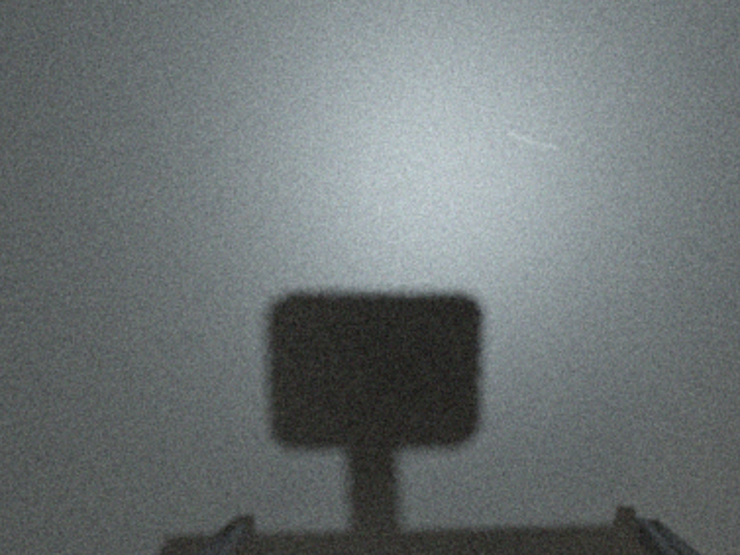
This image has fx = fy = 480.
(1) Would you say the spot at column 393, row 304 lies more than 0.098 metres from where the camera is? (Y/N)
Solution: Y
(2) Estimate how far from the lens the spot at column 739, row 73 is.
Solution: 0.121 metres
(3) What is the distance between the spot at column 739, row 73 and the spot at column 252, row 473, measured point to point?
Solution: 0.168 metres
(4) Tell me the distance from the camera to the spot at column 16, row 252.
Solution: 0.138 metres
